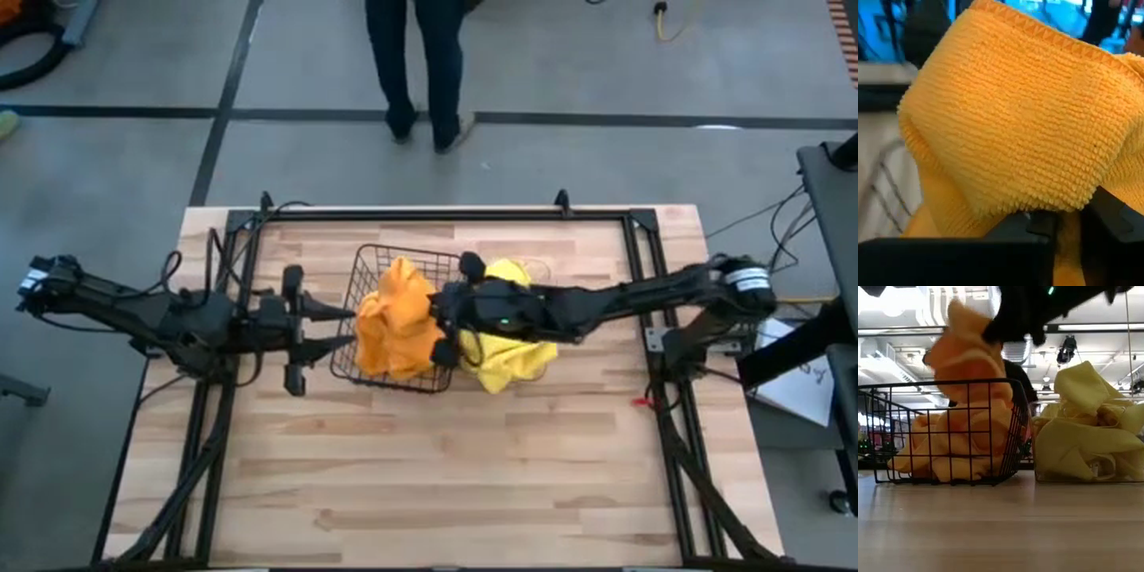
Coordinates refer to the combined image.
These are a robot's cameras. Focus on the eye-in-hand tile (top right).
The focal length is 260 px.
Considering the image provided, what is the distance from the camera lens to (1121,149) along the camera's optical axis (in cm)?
8.4

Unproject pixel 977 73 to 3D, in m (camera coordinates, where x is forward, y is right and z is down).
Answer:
(0.090, -0.008, -0.023)

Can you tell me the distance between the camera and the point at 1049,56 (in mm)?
92

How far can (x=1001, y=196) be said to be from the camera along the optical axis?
0.076 m

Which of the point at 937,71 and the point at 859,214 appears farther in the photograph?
the point at 859,214

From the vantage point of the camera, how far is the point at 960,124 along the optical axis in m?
0.084

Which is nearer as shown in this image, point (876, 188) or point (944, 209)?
point (944, 209)

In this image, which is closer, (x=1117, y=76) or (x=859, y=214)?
(x=1117, y=76)

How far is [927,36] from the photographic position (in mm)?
429

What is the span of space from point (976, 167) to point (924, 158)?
0.026 metres

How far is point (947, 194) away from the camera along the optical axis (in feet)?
0.324

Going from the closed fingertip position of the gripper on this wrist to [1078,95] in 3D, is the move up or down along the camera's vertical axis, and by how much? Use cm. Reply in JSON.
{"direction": "up", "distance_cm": 3.4}

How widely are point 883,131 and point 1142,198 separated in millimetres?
446

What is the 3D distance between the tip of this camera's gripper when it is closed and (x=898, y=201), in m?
0.311

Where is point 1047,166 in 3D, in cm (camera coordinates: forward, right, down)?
(7.6, 1.4, 0.7)

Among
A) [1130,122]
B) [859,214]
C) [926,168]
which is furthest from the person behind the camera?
[859,214]

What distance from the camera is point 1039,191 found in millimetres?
73

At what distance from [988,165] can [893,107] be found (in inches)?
18.20

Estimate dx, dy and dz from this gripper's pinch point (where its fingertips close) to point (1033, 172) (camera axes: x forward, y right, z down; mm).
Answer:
(-30, -19, -9)

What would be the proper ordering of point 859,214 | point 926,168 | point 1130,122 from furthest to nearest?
point 859,214
point 926,168
point 1130,122

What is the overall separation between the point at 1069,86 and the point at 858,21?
5.532ft

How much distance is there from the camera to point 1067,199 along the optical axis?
0.237 feet

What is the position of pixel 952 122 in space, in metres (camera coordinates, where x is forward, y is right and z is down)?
(0.085, -0.015, -0.007)

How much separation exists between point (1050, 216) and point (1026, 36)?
65mm

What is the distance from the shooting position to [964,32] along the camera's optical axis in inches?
3.80

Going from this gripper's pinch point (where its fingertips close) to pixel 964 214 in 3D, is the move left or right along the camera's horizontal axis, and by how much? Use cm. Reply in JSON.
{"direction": "left", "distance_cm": 4.1}

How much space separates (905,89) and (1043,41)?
478mm
